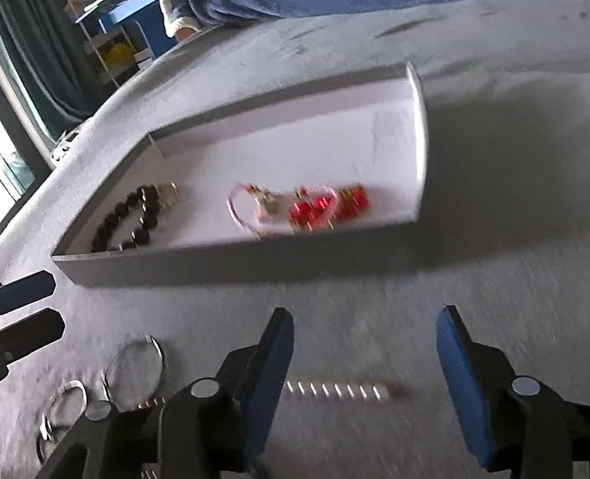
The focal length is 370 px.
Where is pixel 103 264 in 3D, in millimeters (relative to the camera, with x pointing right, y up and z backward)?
(-136, -18, -238)

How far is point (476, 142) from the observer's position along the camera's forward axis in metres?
0.230

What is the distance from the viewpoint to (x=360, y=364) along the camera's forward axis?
154mm

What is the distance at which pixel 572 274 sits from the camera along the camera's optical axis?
13.6 cm

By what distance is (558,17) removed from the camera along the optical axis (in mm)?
371

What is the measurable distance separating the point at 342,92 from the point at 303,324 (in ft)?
0.698

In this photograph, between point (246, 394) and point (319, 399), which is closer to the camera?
point (246, 394)

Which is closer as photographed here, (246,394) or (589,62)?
(246,394)

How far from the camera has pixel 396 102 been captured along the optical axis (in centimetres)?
29.4

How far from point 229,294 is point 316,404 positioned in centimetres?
8.9

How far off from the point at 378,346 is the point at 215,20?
1027 millimetres

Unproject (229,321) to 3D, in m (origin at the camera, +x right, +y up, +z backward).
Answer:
(-0.037, -0.045, -0.200)

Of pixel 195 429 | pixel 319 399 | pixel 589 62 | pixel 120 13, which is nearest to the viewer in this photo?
pixel 195 429

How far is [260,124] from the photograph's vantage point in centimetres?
34.6

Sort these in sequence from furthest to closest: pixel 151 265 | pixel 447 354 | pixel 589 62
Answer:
pixel 589 62 → pixel 151 265 → pixel 447 354

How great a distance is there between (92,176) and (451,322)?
52.6cm

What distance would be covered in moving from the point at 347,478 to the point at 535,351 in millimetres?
90

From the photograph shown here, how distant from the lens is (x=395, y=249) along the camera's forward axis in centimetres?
16.4

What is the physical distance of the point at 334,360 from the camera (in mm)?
160

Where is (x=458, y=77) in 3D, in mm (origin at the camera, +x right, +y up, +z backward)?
(155, 159, -313)

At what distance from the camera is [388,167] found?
241mm

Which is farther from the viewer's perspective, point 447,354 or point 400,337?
point 400,337

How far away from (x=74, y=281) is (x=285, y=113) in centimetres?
24.4
